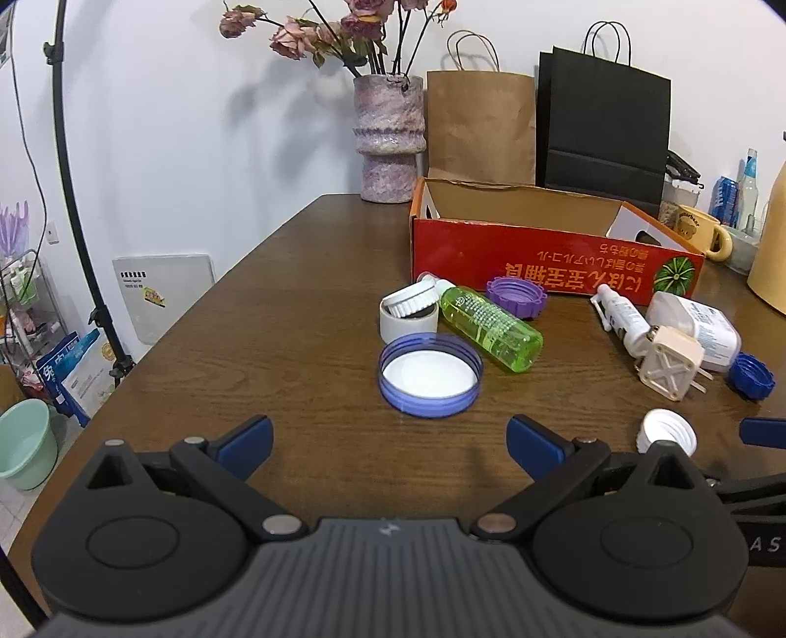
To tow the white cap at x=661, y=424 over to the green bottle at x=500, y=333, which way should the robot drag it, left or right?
left
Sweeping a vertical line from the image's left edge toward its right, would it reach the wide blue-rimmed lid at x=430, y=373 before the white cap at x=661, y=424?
yes
